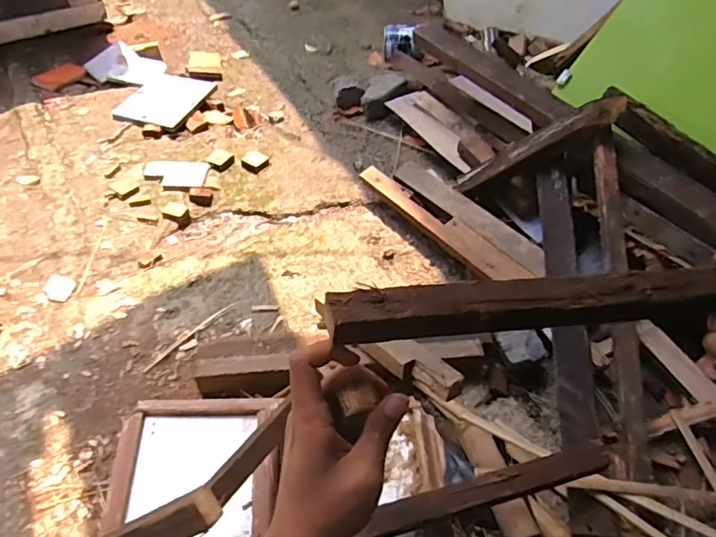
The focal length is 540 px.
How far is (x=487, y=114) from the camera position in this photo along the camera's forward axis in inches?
56.51

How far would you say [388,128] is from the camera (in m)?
1.61

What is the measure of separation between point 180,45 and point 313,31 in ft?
1.67

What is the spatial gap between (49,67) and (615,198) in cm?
193.3

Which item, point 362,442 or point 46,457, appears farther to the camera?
point 46,457

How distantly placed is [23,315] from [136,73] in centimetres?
105.0

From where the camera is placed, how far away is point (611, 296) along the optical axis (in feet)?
1.30

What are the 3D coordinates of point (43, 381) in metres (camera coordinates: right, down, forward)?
(-0.632, 0.227, 1.056)

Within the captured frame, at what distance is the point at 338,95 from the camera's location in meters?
1.65

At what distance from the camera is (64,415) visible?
993 millimetres

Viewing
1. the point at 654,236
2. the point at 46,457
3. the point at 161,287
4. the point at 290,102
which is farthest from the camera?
the point at 290,102

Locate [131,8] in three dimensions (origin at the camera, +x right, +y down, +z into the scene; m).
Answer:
(-0.971, -1.113, 2.274)

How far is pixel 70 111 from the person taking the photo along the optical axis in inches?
67.90

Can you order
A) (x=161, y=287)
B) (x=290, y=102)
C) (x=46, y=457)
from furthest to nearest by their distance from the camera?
(x=290, y=102) > (x=161, y=287) > (x=46, y=457)

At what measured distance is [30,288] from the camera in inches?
47.85

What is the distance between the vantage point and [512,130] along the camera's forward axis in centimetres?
136.9

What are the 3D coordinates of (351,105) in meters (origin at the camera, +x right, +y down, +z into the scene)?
(-0.021, -0.493, 1.643)

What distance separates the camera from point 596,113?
106.7cm

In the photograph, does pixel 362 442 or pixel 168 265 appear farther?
pixel 168 265

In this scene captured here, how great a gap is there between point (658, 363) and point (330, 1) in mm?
1919

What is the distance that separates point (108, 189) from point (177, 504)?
46.61 inches

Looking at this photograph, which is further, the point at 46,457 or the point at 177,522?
the point at 46,457

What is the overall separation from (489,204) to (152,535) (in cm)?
102.6
